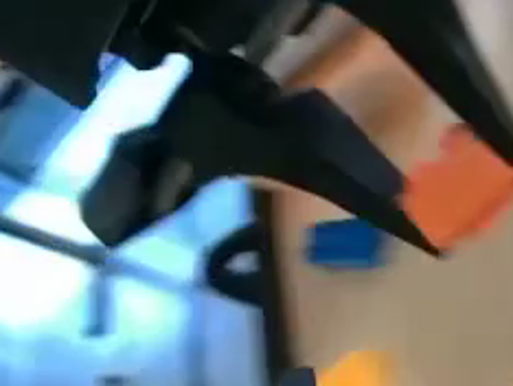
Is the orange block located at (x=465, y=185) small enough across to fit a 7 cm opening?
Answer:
Yes.
